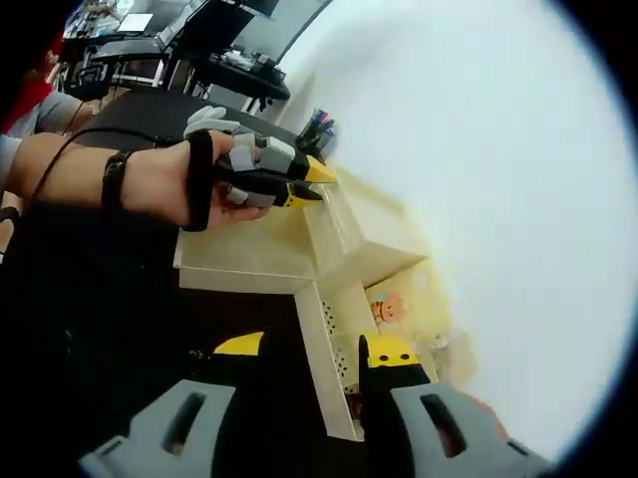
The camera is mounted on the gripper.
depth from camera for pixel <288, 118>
Roughly 102.5 cm.
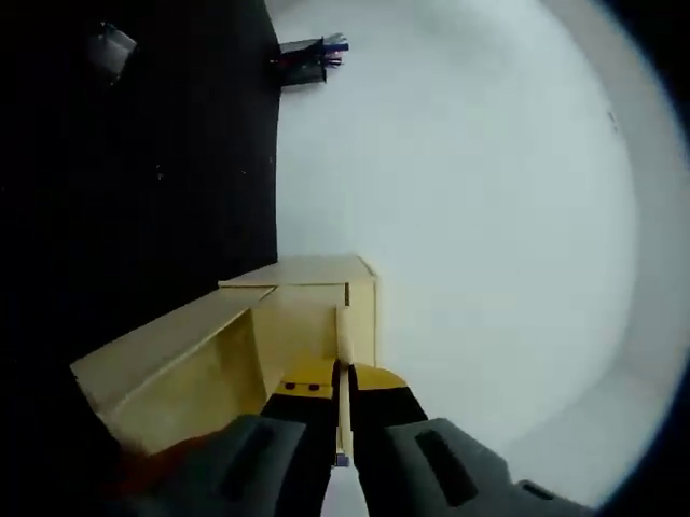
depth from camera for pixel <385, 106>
Roughly 26.4 cm.
